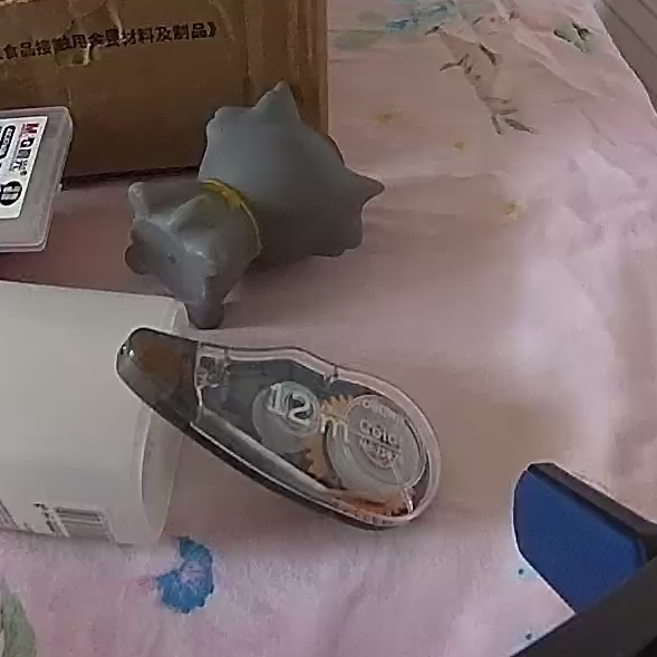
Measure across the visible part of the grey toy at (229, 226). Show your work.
Actual size ≈ 6.8 cm
Endpoints: (163, 284), (330, 141)
Apparent size = sqrt((330 - 163)^2 + (284 - 141)^2) = 220 px
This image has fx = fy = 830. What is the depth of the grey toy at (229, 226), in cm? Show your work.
Distance = focal length * actual size / apparent size = 830 * 6.8 / 220 = 25.7 cm
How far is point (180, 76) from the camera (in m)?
0.270
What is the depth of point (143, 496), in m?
0.184
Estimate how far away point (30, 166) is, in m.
0.248
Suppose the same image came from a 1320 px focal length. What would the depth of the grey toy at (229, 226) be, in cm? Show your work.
Distance = focal length * actual size / apparent size = 1320 * 6.8 / 220 = 40.8 cm
